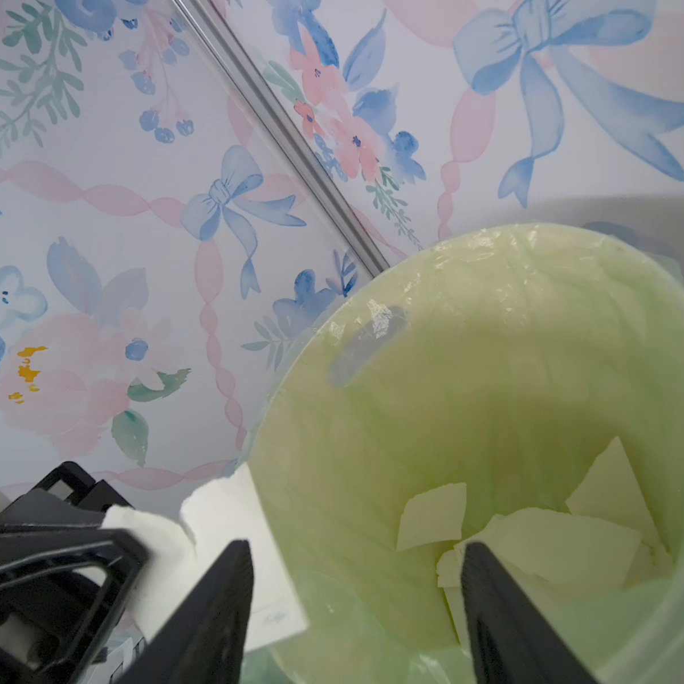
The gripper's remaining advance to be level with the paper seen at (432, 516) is 20.1 centimetres.
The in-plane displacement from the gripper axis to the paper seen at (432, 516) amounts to 6.3 centimetres to the right and 22.1 centimetres down.
